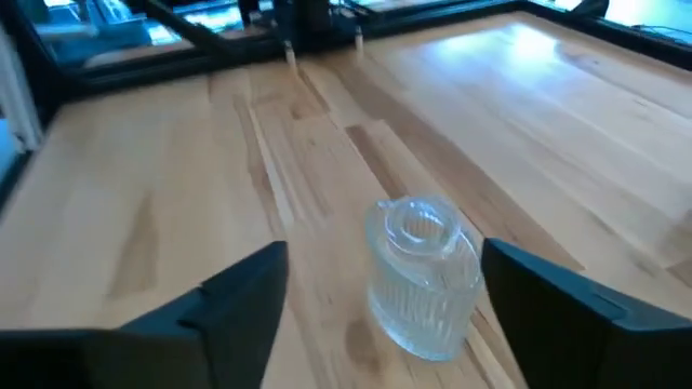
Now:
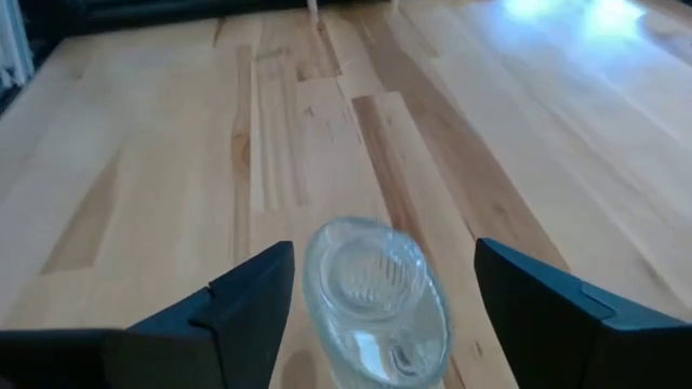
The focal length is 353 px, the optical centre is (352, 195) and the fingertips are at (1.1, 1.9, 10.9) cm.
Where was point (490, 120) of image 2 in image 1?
[462, 133]
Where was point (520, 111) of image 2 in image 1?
[483, 124]
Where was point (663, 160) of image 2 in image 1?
[598, 148]
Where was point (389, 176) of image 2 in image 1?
[393, 184]
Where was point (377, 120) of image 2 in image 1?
[371, 143]
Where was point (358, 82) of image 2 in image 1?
[347, 115]
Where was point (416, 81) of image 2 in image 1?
[395, 110]
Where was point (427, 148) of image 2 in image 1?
[418, 160]
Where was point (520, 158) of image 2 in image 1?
[492, 158]
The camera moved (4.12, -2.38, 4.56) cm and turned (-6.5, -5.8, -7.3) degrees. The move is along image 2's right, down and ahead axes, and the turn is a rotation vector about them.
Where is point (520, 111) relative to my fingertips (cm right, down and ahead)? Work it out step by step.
In image 1: (483, 124)
Lens distortion: small
With the camera's turn undone = (483, 124) rotated by (6.5, 5.8, 7.3) degrees = (541, 98)
Disparity in x = 541 - 520 = 21 px
Pixels from centre = 541 - 352 = 189 px
Depth = (focal length × move right - pixels from centre × move ahead) / disparity = (353 × 4.12 - 189 × 4.56) / 21 = (1454.36 - 861.84) / 21 = 592.52 / 21 = 28.2 cm
Right of the camera = (x - centre x) × depth / focal length = (520 - 352) × 28.2 / 353 = 13.4 cm
Down from the camera = (y - centre y) × depth / focal length = (111 - 195) × 28.2 / 353 = -6.7 cm
Offset = (right, down, depth) - fingertips = (13.4, -6.7, 28.2) - (1.1, 1.9, 10.9) = (12.3, -8.6, 17.3) cm
Between the fingers? no
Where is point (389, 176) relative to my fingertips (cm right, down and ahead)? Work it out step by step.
In image 1: (393, 184)
Lens distortion: small
With the camera's turn undone = (393, 184) rotated by (6.5, 5.8, 7.3) degrees = (434, 151)
Disparity in x = 434 - 389 = 45 px
Pixels from centre = 434 - 352 = 82 px
Depth = (focal length × move right - pixels from centre × move ahead) / disparity = (353 × 4.12 - 82 × 4.56) / 45 = (1454.36 - 373.92) / 45 = 1080.44 / 45 = 24.0 cm
Right of the camera = (x - centre x) × depth / focal length = (389 - 352) × 24.0 / 353 = 2.5 cm
Down from the camera = (y - centre y) × depth / focal length = (176 - 195) × 24.0 / 353 = -1.3 cm
Offset = (right, down, depth) - fingertips = (2.5, -1.3, 24.0) - (1.1, 1.9, 10.9) = (1.4, -3.2, 13.1) cm
Between the fingers? no
